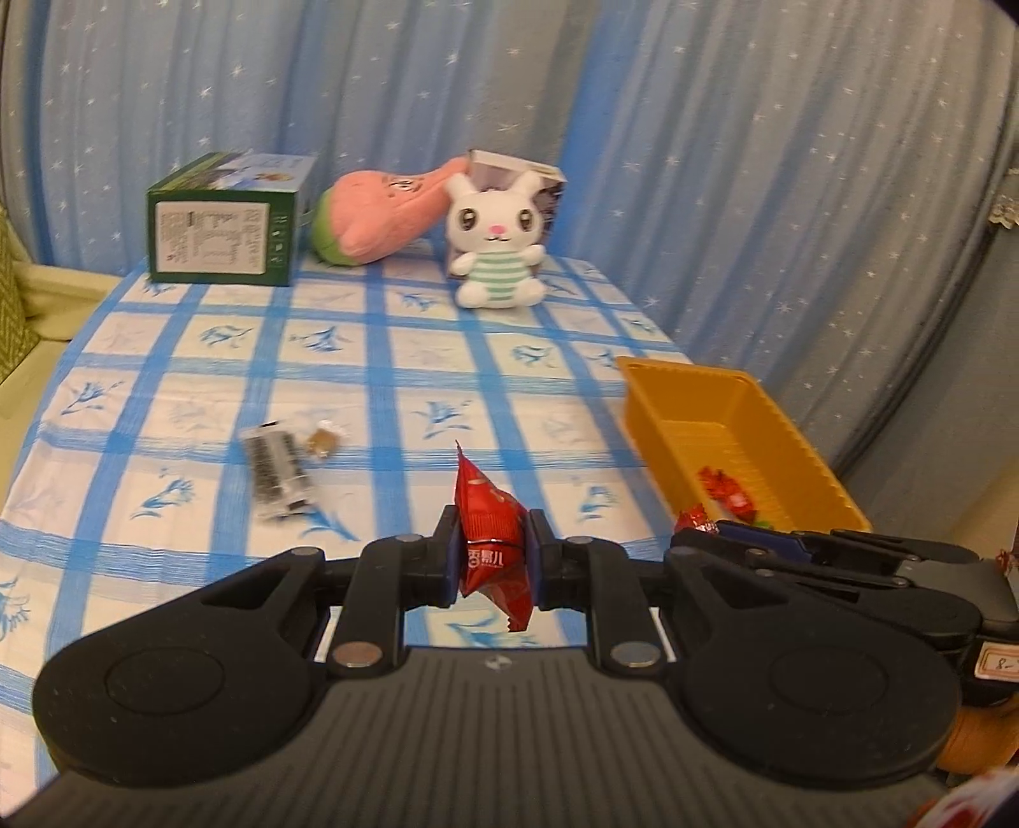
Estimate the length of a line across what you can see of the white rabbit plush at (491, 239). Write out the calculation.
True size ≈ 11.8 cm
Opposite edges: (450, 241), (538, 238)
Size in the image = sqrt((538 - 450)^2 + (241 - 238)^2) = 88 px
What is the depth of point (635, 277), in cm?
94.2
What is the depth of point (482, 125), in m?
0.72
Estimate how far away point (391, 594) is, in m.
0.08
